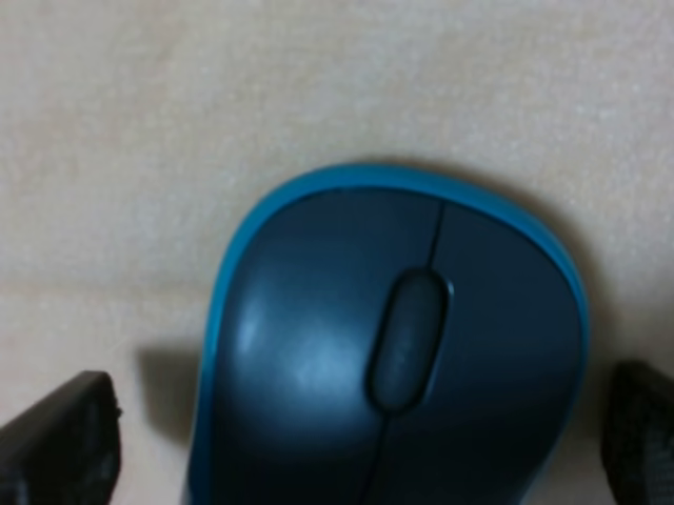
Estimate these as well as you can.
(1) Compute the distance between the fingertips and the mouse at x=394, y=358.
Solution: 0.030 metres
